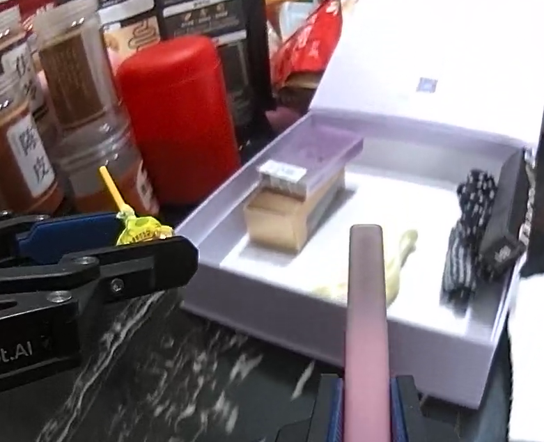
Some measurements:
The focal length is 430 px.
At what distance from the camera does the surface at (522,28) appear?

351 mm

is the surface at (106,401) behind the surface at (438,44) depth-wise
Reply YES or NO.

NO

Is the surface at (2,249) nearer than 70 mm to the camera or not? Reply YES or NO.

NO

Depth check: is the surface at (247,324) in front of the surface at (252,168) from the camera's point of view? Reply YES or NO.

YES

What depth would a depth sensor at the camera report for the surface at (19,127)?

277 mm

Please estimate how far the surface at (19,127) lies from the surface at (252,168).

196 mm

